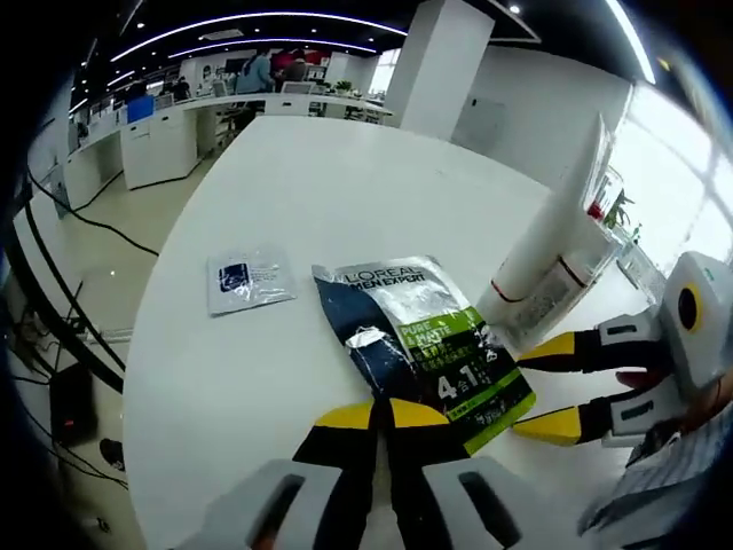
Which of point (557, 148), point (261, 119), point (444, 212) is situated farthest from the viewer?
point (557, 148)

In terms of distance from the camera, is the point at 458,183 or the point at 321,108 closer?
the point at 458,183

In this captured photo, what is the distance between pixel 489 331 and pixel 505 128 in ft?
9.769

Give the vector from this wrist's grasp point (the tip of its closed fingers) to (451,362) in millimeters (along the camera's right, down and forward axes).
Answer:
(50, -4, 22)

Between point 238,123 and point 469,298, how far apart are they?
3388 mm

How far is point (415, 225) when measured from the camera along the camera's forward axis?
26.6 centimetres

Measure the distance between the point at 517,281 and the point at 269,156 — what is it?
1.285 feet

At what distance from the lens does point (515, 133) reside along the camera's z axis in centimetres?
194.1

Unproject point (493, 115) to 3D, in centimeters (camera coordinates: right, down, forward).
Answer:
(138.1, -209.0, 208.5)

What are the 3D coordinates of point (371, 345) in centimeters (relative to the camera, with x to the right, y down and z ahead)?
(-0.3, 3.3, 14.2)

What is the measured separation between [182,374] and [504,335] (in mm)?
232

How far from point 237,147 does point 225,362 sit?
1.413 feet

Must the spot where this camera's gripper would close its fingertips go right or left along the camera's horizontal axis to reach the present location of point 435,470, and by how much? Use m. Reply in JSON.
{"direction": "right", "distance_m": 0.020}

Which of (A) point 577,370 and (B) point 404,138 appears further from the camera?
(B) point 404,138

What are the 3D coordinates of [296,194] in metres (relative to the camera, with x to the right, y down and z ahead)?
(-0.093, -0.110, 0.252)

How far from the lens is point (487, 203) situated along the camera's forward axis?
1.361 ft

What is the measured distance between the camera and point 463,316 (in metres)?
0.177

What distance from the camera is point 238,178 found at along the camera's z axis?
25.7 cm

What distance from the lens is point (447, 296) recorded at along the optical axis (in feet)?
0.631

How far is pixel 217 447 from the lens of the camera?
8.1cm

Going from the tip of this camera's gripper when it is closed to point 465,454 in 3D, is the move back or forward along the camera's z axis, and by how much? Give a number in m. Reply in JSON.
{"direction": "back", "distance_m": 0.063}

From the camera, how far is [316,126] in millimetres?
561

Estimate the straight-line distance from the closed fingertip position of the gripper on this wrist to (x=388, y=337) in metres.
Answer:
0.033

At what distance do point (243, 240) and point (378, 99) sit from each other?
4.627 metres

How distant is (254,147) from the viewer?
0.356m

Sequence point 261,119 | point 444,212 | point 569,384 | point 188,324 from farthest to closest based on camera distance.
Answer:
point 261,119, point 444,212, point 569,384, point 188,324
